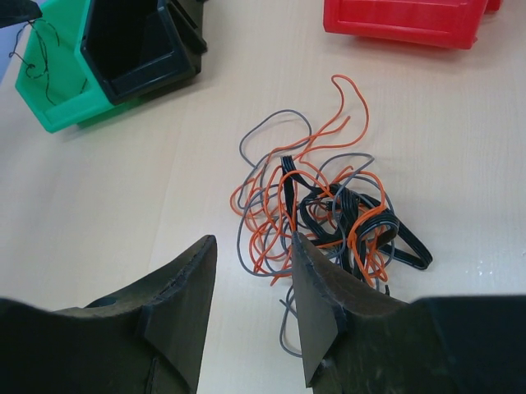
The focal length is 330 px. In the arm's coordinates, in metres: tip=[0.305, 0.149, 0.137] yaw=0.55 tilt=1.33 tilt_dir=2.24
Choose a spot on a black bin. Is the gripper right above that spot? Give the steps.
Black bin: pixel (143, 45)
Spot straight below the gripper: (325, 281)
Offset right in the image ≈ -0.220 m
Offset up in the image ≈ 0.336 m
Image right, in the arm's axes = (cos(yaw), sin(yaw)) = (cos(0.55), sin(0.55)) = (0.853, 0.523)
Image up, in the arm's axes = (-sin(yaw), cos(yaw)) = (-0.523, 0.853)
Move = offset right × image right + offset up × image up = -0.220 × (0.853, 0.523) + 0.336 × (-0.523, 0.853) = (-0.363, 0.172) m
New position = tip + move = (0.305, 0.149) + (-0.363, 0.172) = (-0.058, 0.321) m
Length of the move = √((-0.363)² + 0.172²) = 0.402 m
Lined up (within 0.02 m)? 0.402 ≥ 0.02, so no
